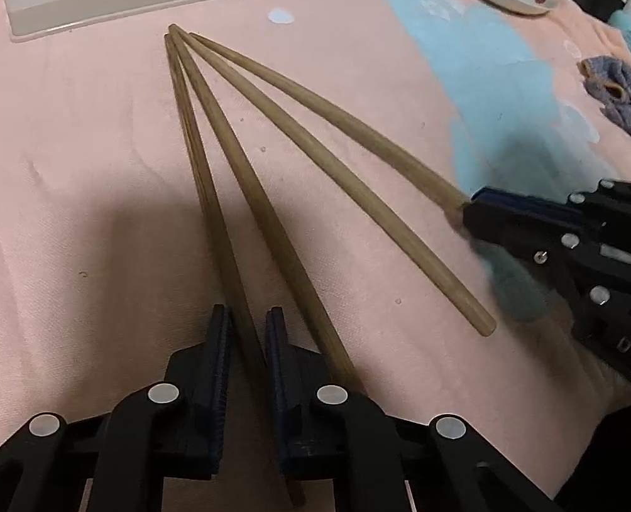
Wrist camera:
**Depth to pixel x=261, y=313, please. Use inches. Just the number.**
5.1

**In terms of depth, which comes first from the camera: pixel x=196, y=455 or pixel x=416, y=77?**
pixel x=196, y=455

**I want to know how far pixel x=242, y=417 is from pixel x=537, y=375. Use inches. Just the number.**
5.0

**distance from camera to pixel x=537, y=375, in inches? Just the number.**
5.8

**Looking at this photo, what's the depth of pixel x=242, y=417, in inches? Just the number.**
4.4

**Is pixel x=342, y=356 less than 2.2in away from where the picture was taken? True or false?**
false

